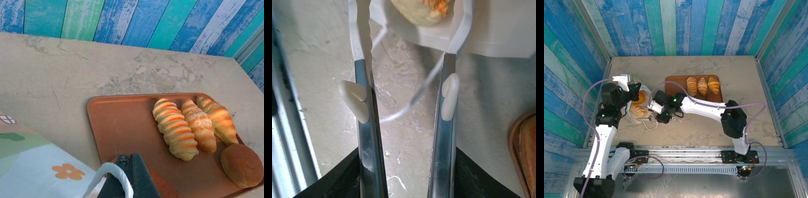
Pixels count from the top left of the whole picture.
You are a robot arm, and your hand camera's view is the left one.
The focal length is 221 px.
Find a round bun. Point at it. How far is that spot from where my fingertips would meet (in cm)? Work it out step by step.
Where the fingertips would meet: at (128, 165), depth ~ 9.5 cm
Round bun: at (242, 163), depth ~ 45.9 cm
Forward = object depth - fingertip depth = 45.9 - 9.5 = 36.4 cm
Right of the fingertips ~ 24.2 cm
Down from the fingertips ~ 12.3 cm
Total distance = sqrt(forward**2 + right**2 + down**2) = sqrt(36.4**2 + 24.2**2 + 12.3**2) = 45.4 cm
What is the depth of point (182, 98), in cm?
59.7
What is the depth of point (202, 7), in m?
0.692
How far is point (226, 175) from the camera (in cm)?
47.8
